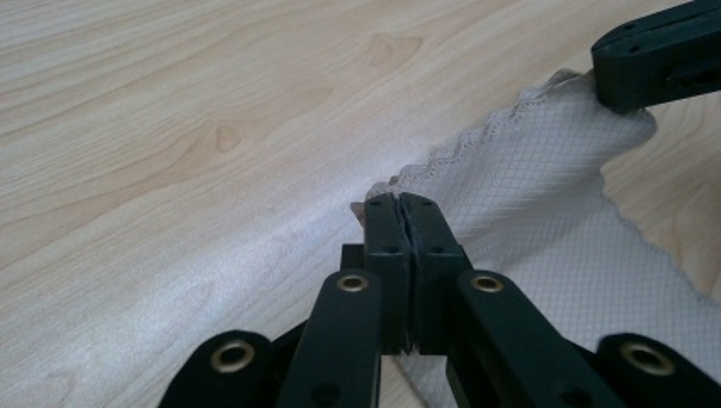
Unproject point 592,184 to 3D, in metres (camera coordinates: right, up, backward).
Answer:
(0.109, 0.009, -0.172)

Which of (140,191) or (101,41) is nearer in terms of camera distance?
(140,191)

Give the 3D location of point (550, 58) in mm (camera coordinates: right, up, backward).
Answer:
(113, 87, -218)

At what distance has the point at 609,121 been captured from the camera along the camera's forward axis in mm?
119

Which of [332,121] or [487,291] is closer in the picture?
[487,291]

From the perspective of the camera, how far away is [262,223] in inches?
6.06

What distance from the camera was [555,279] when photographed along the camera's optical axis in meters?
0.149

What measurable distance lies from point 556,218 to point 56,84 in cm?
24.0

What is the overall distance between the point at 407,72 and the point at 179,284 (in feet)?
0.501

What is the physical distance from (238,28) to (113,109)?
0.080 metres

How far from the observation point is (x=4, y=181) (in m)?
0.151

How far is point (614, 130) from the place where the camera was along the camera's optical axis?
0.119 m

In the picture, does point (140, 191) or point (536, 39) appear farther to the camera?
point (536, 39)

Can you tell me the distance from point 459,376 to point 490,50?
199mm

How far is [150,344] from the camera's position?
0.129 meters

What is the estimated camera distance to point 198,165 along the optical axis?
163mm

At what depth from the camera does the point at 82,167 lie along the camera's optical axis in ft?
0.516

